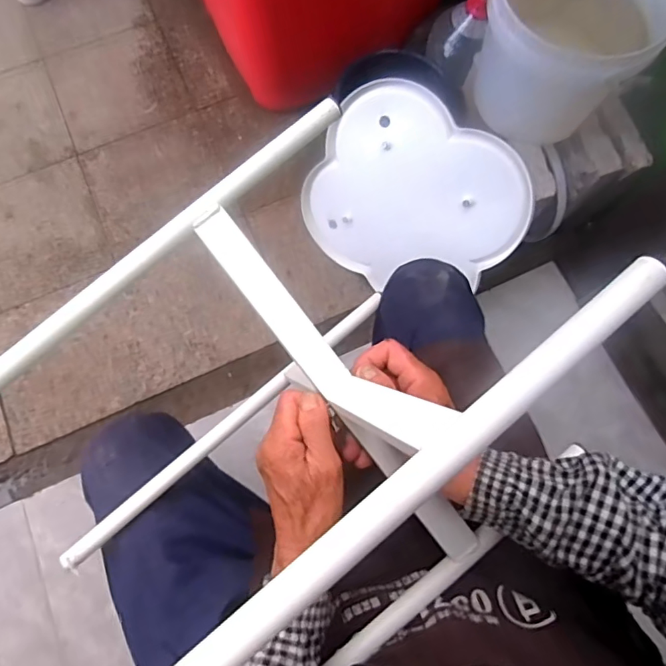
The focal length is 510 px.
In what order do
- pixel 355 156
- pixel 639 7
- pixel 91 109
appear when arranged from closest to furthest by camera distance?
1. pixel 639 7
2. pixel 355 156
3. pixel 91 109

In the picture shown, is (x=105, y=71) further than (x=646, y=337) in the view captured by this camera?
Yes

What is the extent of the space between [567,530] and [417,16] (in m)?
0.973

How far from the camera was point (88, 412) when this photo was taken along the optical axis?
103.7 centimetres

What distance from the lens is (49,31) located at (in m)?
1.166

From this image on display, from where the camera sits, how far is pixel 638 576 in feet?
1.220

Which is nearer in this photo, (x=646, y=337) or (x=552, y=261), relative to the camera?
(x=646, y=337)

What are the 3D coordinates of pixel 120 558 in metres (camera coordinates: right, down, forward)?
(-0.225, 0.235, 0.550)

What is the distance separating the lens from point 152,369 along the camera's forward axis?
3.462ft

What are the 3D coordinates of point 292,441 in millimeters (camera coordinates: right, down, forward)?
(-33, 86, 413)

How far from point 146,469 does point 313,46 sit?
83.0cm

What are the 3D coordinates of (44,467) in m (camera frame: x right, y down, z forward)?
(-0.579, 0.266, 1.028)

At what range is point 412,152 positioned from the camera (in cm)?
86.9

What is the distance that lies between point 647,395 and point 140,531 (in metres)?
0.956

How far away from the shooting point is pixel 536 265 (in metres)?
1.101

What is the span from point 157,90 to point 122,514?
99.2 cm

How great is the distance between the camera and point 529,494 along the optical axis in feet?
1.278

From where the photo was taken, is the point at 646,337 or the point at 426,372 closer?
the point at 426,372

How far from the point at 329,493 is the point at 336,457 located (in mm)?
27

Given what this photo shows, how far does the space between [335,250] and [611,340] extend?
23.24 inches

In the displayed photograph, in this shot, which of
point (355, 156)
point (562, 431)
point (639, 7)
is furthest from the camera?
point (562, 431)

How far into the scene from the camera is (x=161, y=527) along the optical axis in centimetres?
53.8

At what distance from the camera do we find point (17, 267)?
3.535ft
